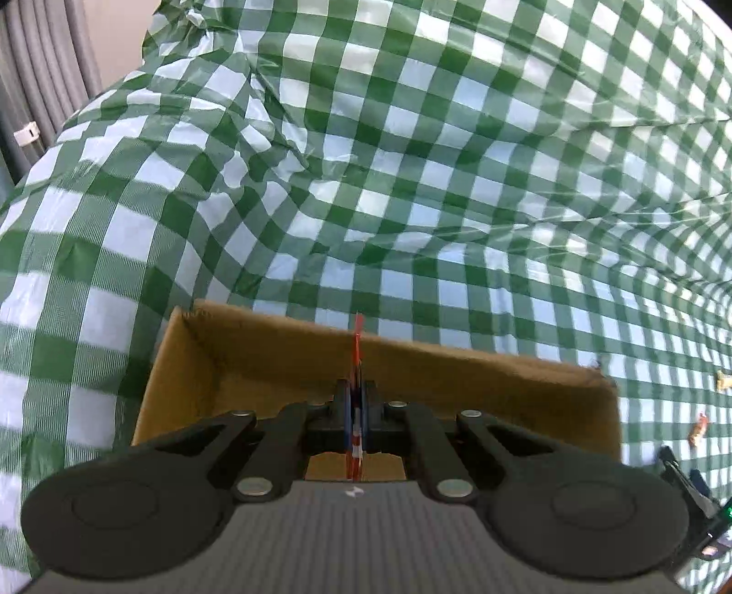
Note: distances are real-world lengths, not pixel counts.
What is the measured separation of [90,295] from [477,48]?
381 mm

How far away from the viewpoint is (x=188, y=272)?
0.22m

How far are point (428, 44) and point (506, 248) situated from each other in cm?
25.0

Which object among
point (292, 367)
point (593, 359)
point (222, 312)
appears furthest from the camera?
point (593, 359)

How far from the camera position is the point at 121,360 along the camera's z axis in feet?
0.52

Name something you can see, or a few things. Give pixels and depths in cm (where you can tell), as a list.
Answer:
- candy (698, 428)
- bar (723, 379)
- open cardboard box (192, 366): 18.3 cm
- thin red snack packet (356, 347)

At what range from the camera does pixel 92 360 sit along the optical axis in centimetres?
14.0

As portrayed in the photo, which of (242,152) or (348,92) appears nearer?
(242,152)

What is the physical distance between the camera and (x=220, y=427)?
8.2cm

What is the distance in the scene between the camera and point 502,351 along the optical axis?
32.5 cm

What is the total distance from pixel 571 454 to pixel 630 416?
38.2 cm

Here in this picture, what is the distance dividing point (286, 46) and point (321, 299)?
0.26m

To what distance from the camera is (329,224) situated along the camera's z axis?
364 millimetres

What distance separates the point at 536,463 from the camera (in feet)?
0.20

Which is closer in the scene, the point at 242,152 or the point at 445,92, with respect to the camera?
the point at 242,152

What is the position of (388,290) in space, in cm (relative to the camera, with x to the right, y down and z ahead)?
(3.1, -1.5, 33.7)

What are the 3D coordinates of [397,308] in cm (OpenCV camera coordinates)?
(3.9, 0.3, 32.9)

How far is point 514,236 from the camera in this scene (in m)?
0.37
